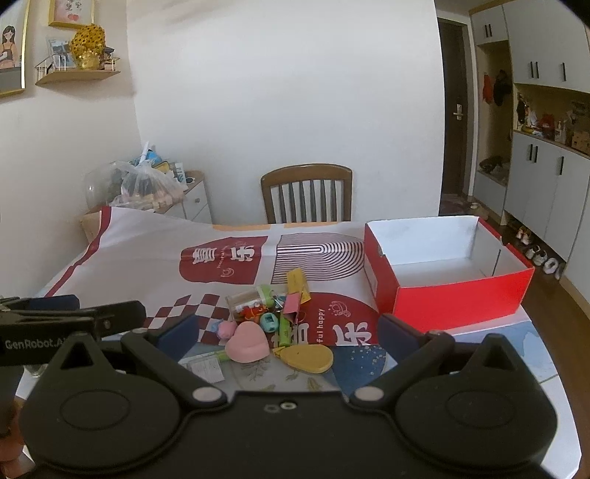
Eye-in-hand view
### what's the camera-frame offset from the yellow scoop @ 310,358 to the red cardboard box @ 443,272 (left/right, up/down, forward/back)?
right by 0.303 meters, then up by 0.110 meters, then forward by 0.150 meters

### The red cardboard box @ 443,272 is the target. Which way does the pink heart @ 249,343 have to move in the image to reach it, right or left?
right

